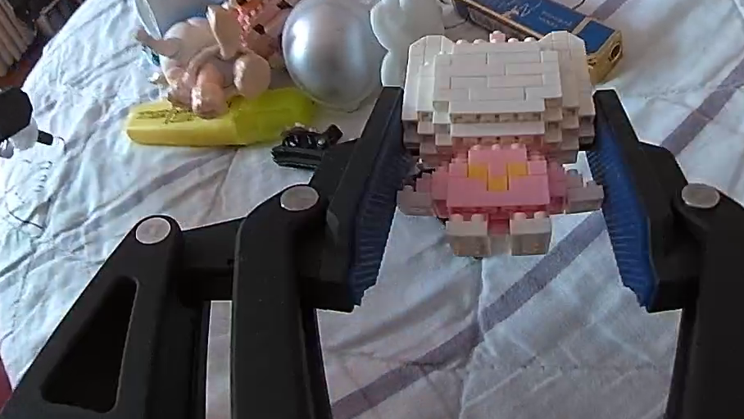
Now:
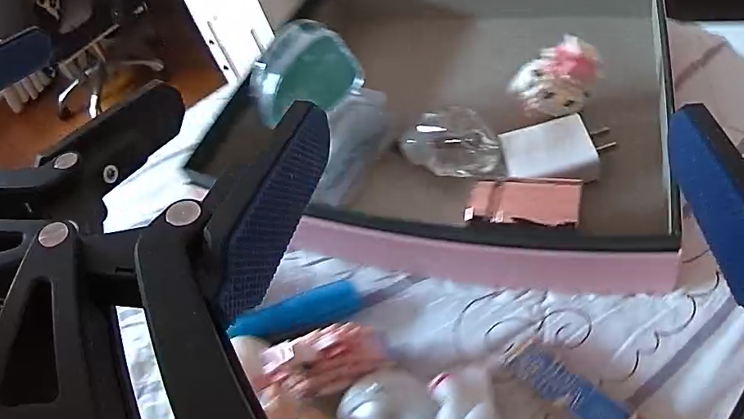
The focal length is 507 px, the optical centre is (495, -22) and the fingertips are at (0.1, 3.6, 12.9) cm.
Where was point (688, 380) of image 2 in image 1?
[642, 5]
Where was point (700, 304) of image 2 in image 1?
out of view
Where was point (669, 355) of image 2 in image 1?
out of view
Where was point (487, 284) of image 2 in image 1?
out of view
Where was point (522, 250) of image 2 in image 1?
out of view
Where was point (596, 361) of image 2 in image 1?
out of view
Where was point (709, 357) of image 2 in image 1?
out of view
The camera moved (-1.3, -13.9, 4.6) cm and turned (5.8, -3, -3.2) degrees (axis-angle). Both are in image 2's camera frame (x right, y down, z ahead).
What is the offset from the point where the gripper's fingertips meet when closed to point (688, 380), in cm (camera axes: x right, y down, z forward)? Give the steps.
Match in image 1: (642, 5)
Lens distortion: too large to triangulate
Depth ~ 15.6 cm
Right of the camera ~ 8.5 cm
Down from the camera ~ 17.6 cm
From the fingertips = (right, down, depth) - fingertips = (8.5, 17.6, 15.6) - (0.1, 3.6, 12.9) = (8.4, 14.0, 2.7) cm
Between the fingers? no
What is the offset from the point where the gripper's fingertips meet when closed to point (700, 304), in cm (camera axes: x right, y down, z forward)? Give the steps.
Match in image 1: out of view, so can't triangulate
Depth ~ 18.8 cm
Right of the camera ~ 9.7 cm
Down from the camera ~ 15.4 cm
From the fingertips = (right, down, depth) - fingertips = (9.7, 15.4, 18.8) - (0.1, 3.6, 12.9) = (9.6, 11.8, 5.9) cm
Between the fingers? no
